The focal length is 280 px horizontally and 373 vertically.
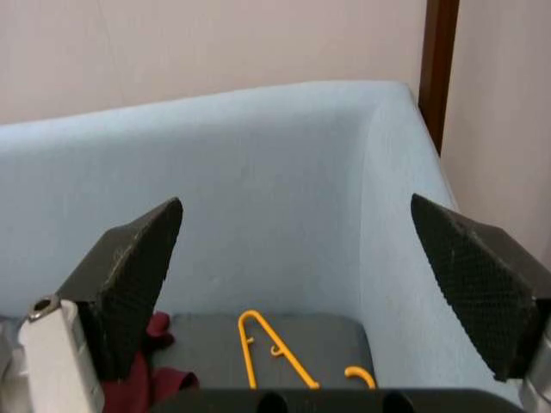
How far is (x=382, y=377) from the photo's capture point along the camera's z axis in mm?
419

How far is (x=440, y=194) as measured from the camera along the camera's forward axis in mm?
366

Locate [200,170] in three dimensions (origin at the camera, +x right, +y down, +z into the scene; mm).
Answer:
(-134, -52, 514)

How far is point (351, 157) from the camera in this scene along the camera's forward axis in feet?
1.54

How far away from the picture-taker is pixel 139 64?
0.67 m

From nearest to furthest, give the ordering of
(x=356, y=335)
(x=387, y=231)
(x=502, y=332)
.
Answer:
(x=502, y=332) → (x=387, y=231) → (x=356, y=335)

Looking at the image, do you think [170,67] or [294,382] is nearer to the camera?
[294,382]

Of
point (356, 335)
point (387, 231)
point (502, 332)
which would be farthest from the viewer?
point (356, 335)

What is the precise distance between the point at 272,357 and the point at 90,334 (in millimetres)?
491

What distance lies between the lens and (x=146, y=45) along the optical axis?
0.66 m

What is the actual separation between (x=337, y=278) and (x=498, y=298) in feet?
1.55

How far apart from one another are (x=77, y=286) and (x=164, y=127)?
482mm

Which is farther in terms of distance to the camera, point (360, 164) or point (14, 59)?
point (14, 59)

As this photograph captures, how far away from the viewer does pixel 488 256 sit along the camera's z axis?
79 millimetres

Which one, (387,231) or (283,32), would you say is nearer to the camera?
(387,231)

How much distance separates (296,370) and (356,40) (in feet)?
1.70

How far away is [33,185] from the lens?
0.57m

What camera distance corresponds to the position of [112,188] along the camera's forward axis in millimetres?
551

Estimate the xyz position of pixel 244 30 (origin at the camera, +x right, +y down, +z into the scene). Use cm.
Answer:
(-6.5, -29.7, 62.0)

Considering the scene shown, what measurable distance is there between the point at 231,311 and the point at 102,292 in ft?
1.81

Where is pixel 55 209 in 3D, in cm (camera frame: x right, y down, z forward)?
(-46.2, 0.2, 58.5)

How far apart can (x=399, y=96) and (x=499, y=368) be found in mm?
456

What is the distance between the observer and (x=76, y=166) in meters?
0.55
